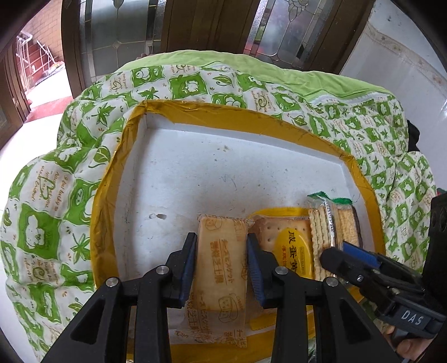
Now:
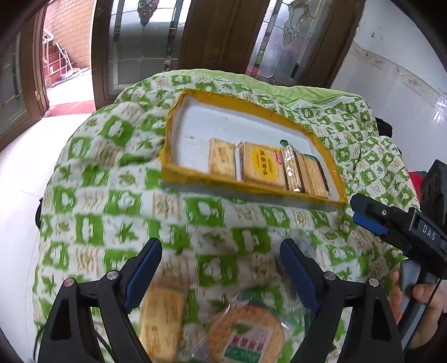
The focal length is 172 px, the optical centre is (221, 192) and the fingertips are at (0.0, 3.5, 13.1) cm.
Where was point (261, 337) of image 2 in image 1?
out of view
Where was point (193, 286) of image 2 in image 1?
out of view
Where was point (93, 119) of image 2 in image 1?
[6, 211]
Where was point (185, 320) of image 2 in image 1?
out of view
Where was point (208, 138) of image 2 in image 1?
[193, 217]
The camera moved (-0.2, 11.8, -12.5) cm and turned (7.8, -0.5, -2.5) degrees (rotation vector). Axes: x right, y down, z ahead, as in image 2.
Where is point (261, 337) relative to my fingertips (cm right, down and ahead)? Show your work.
Same point in image 1: out of view, so can't triangulate
Estimated depth ≈ 11.3 cm
Right of the camera ≈ 3.7 cm
Down from the camera ≈ 13.3 cm
Offset = (right, down, depth) - fingertips = (3.7, 13.3, 11.3) - (0.0, 3.5, 13.1) = (3.7, 9.8, -1.8) cm
Between the fingers? no
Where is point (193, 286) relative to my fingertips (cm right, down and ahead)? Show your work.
Same point in image 1: out of view, so can't triangulate
Estimated depth ≈ 14.9 cm
Right of the camera ≈ -2.8 cm
Down from the camera ≈ 9.2 cm
Offset = (right, down, depth) - fingertips = (-2.8, 9.2, 14.9) - (0.0, 3.5, 13.1) = (-2.8, 5.7, 1.8) cm
Between the fingers? no
